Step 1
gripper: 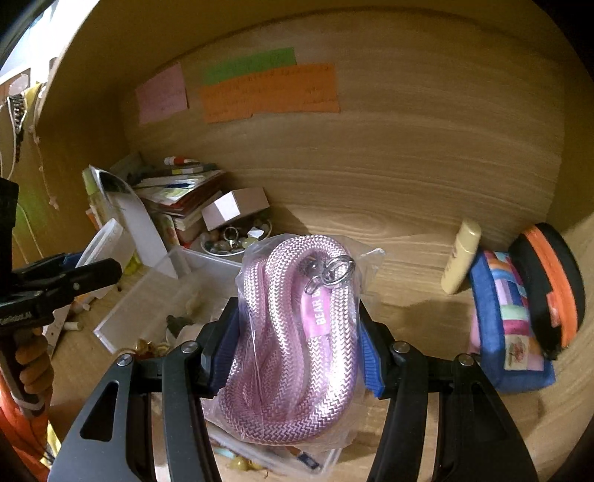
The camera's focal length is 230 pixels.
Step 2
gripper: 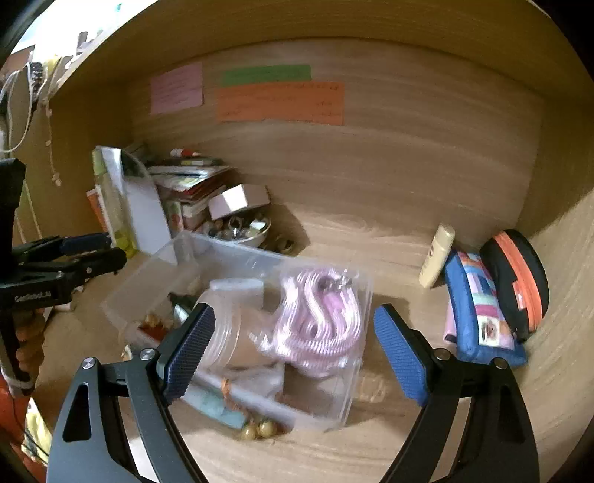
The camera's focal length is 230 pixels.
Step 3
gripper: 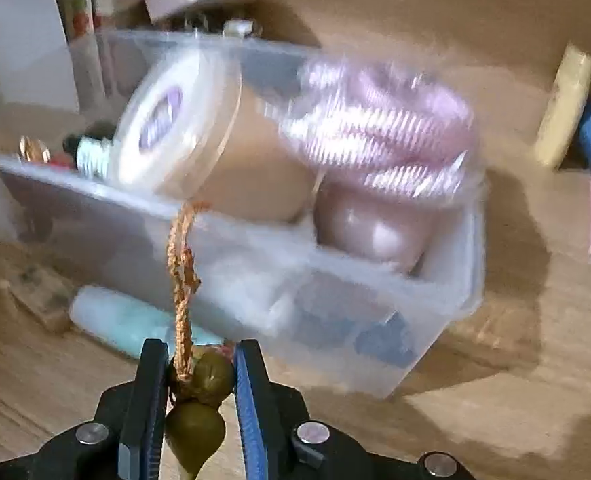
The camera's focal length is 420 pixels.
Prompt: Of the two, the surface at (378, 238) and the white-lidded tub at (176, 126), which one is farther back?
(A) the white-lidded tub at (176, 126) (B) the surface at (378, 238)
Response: B

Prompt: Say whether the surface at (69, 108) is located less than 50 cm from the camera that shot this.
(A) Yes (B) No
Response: A

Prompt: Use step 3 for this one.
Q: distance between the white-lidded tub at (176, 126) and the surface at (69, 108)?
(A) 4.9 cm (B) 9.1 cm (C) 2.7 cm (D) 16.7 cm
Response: D

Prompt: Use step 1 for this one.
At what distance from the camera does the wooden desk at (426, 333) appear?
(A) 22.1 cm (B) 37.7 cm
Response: A

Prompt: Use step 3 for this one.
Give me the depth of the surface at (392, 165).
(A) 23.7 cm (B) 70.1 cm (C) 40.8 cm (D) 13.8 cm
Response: D

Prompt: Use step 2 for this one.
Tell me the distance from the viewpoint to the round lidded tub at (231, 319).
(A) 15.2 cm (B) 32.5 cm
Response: A

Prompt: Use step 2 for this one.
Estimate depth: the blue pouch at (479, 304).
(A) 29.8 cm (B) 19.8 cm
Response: B

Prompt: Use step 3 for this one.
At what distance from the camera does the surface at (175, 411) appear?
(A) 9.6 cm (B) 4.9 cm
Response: A

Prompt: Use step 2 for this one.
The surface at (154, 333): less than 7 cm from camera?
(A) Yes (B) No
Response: B

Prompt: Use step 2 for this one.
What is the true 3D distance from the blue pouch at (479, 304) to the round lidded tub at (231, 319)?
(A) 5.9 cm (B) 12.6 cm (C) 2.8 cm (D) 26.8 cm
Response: D

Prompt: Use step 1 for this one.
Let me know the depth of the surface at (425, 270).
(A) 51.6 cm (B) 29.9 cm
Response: B

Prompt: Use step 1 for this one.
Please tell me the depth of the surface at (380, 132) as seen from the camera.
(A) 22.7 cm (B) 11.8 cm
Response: A

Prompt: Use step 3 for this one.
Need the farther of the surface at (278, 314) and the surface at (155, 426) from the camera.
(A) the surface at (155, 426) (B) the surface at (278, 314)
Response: B

